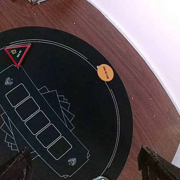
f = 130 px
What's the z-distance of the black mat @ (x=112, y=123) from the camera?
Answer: 12 inches
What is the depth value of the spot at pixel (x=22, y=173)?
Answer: 3 inches
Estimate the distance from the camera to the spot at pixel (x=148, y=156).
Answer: 3 inches
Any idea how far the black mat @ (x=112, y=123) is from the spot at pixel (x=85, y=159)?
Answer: 4 inches
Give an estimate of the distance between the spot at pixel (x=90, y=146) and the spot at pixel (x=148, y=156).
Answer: 8 inches
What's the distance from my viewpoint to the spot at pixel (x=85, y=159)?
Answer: 10 inches
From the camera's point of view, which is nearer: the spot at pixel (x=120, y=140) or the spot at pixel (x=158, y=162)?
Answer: The spot at pixel (x=158, y=162)
